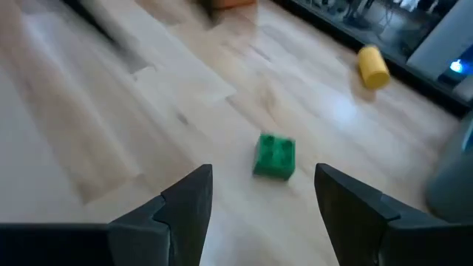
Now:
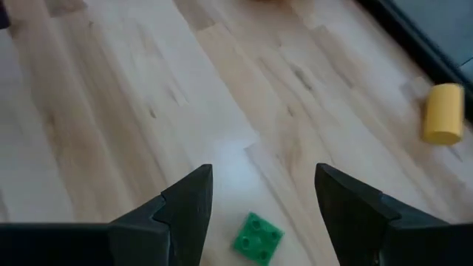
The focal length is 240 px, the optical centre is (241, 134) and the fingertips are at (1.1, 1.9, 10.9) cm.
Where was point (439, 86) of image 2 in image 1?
[362, 50]
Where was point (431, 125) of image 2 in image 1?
[367, 73]
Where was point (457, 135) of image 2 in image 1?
[386, 73]
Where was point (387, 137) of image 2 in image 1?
[340, 86]
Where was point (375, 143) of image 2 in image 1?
[332, 90]
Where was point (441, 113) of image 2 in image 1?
[370, 63]
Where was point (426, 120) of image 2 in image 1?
[362, 73]
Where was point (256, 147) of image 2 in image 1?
[235, 97]
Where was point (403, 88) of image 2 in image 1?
[339, 58]
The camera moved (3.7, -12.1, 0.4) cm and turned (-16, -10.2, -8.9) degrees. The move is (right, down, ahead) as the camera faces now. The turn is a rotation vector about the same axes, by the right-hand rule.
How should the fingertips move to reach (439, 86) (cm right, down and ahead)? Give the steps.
Same point in image 1: (362, 50)
Lens distortion: small
Corrected for the turn = (362, 50) rotated by (16, 10.2, 8.9) degrees = (469, -23)
Shift in y = -23 − 86 = -109 px
Pixels from centre = -23 − 134 = -157 px
Depth = (focal length × move down − pixels from centre × move ahead) ÷ shift = (240 × (-12.1) − (-157) × 0.4) ÷ (-109) = (-2904 − (-62.8)) ÷ (-109) = -2841.2 ÷ (-109) = 26.1 cm
Right of the camera ≈ 21.9 cm
Down from the camera ≈ -5.2 cm
Offset = (right, down, depth) − fingertips = (21.9, -5.2, 26.1) − (1.1, 1.9, 10.9) = (20.8, -7.1, 15.2) cm
Would the fingertips close on that exact spot? no
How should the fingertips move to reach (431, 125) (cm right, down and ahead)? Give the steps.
Same point in image 1: (367, 73)
Lens distortion: small
Corrected for the turn = (367, 73) rotated by (16, 10.2, 8.9) degrees = (465, 10)
Shift in y = 10 − 125 = -115 px
Pixels from centre = 10 − 134 = -124 px
Depth = (focal length × move down − pixels from centre × move ahead) ÷ shift = (240 × (-12.1) − (-124) × 0.4) ÷ (-115) = (-2904 − (-49.6)) ÷ (-115) = -2854.4 ÷ (-115) = 24.8 cm
Right of the camera ≈ 19.9 cm
Down from the camera ≈ -0.9 cm
Offset = (right, down, depth) − fingertips = (19.9, -0.9, 24.8) − (1.1, 1.9, 10.9) = (18.8, -2.8, 13.9) cm
Would the fingertips close on that exact spot? no
